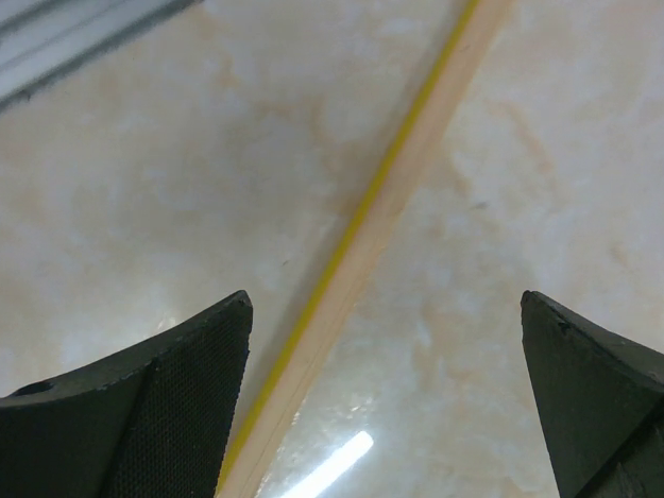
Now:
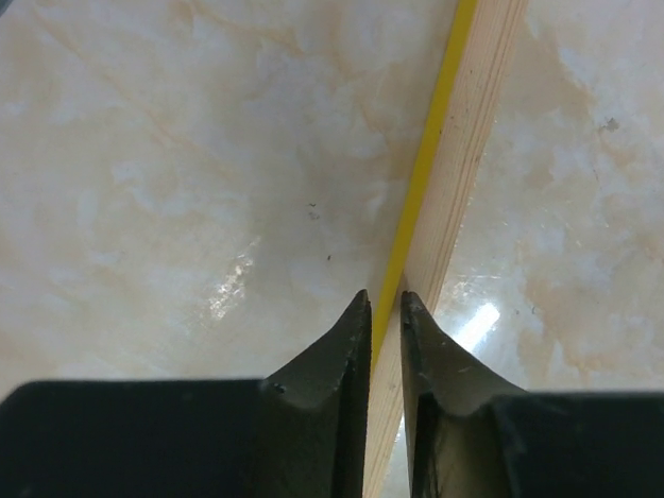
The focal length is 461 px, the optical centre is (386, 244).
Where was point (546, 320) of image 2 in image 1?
[434, 336]
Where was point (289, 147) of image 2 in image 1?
[272, 179]
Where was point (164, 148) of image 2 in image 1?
[185, 162]
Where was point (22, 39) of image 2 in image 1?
[109, 74]
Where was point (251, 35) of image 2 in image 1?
[262, 104]
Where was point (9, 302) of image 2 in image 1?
[26, 254]
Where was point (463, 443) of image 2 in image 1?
on the gripper
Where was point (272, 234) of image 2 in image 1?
[248, 237]
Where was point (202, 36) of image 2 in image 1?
[230, 98]
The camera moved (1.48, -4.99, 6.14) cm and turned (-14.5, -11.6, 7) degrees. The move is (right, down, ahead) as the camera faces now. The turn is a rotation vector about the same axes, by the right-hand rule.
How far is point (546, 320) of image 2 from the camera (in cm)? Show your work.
In image 1: (434, 336)
Lens distortion: small
Corrected for the turn = (434, 336) rotated by (14.5, 11.6, -7) degrees = (534, 207)
Disparity in y = 207 - 320 = -113 px
Pixels from centre = 207 - 244 = -37 px
Depth = (focal length * move down - pixels from centre * move ahead) / disparity = (461 * (-4.99) - (-37) * 6.14) / (-113) = (-2300.39 - (-227.18)) / (-113) = -2073.21 / (-113) = 18.3 cm
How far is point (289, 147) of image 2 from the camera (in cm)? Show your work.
In image 1: (272, 179)
Lens distortion: small
Corrected for the turn = (272, 179) rotated by (14.5, 11.6, -7) degrees = (349, 67)
Disparity in y = 67 - 147 = -80 px
Pixels from centre = 67 - 244 = -177 px
Depth = (focal length * move down - pixels from centre * move ahead) / disparity = (461 * (-4.99) - (-177) * 6.14) / (-80) = (-2300.39 - (-1086.78)) / (-80) = -1213.61 / (-80) = 15.2 cm
